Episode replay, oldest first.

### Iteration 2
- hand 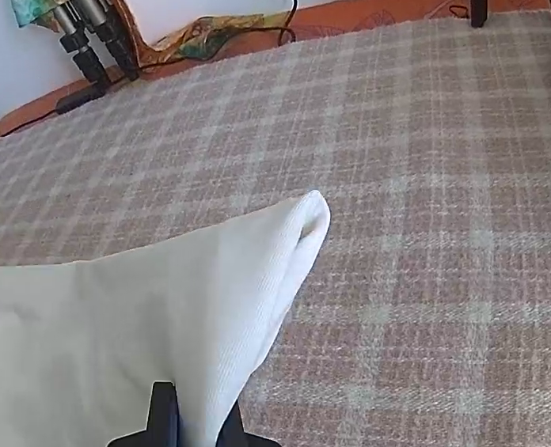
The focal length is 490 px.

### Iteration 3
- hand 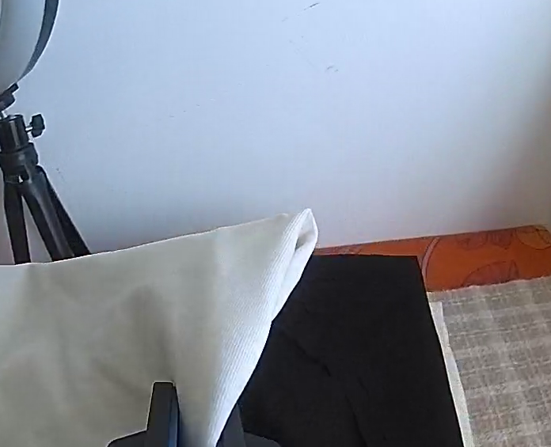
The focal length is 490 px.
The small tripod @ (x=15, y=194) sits 35 centimetres from the camera.
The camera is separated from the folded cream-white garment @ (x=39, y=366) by 16 centimetres.
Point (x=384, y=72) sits 39 centimetres from the camera.
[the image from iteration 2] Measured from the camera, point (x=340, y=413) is 19 centimetres away.
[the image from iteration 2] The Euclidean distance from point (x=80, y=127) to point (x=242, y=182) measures 25 centimetres.
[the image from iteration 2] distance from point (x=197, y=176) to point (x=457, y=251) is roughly 18 centimetres
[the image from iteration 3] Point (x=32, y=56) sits 27 centimetres from the camera.
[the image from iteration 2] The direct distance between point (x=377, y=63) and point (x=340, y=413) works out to 25 centimetres.
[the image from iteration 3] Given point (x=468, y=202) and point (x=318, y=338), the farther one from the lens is point (x=468, y=202).
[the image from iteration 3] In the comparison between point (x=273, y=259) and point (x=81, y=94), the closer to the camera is point (x=273, y=259).
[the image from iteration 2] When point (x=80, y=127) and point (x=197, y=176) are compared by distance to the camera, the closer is point (x=197, y=176).
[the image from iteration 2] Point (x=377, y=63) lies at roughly 34 centimetres from the camera.
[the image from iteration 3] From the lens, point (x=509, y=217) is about 49 centimetres away.
